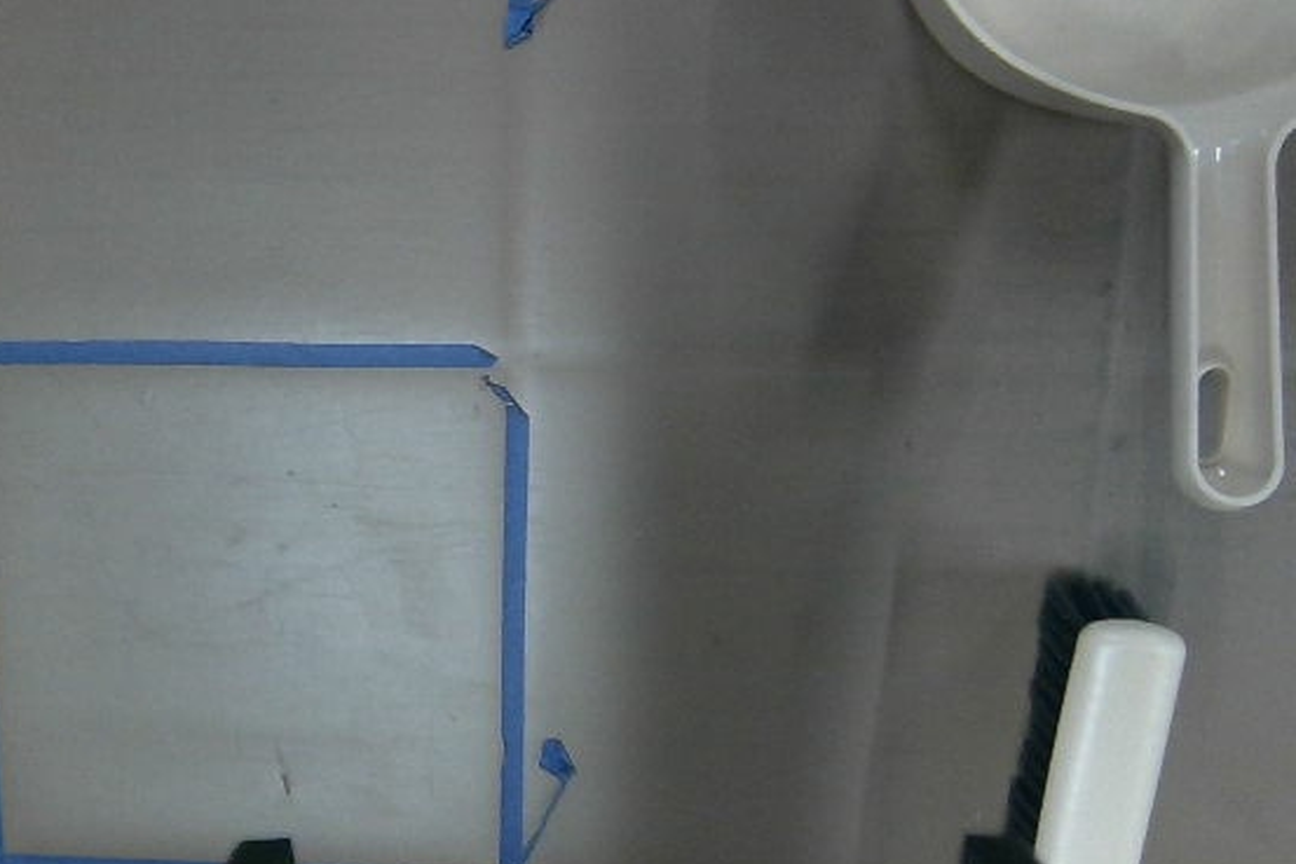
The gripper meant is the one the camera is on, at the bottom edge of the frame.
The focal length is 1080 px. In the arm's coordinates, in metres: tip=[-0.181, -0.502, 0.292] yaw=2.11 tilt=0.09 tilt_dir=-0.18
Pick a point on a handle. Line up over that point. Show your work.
Handle: pixel (1226, 296)
Spot straight below the gripper: (626, 482)
Gap right in the image ≈ 0.195 m
Gap up in the image ≈ 0.077 m
Image right, in the arm's axes = (cos(yaw), sin(yaw)) = (cos(2.11), sin(2.11)) = (-0.513, 0.858)
Image up, in the arm's axes = (-sin(yaw), cos(yaw)) = (-0.858, -0.513)
Move = gap right · image right + gap up · image up = 0.195 · (-0.513, 0.858) + 0.077 · (-0.858, -0.513) = (-0.166, 0.128) m
Target = tip + move = (-0.181, -0.502) + (-0.166, 0.128) = (-0.347, -0.374) m
Distance to move = √((-0.166)² + 0.128²) = 0.210 m
Lined up already (within 0.02 m)? 0.210 ≥ 0.02, so no
